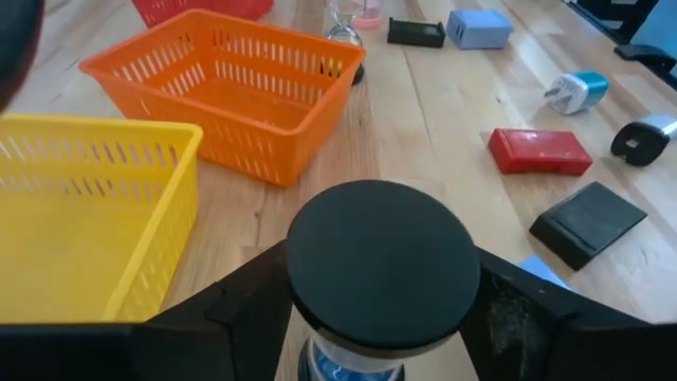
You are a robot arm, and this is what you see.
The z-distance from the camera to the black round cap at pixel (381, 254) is 7.7 cm.
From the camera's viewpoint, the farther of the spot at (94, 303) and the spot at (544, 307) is the spot at (94, 303).
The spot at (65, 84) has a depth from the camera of 29.5 cm.
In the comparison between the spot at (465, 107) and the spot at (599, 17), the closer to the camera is the spot at (465, 107).
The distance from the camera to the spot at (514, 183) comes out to 24.3 cm.
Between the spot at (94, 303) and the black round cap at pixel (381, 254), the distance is 16.2 cm.
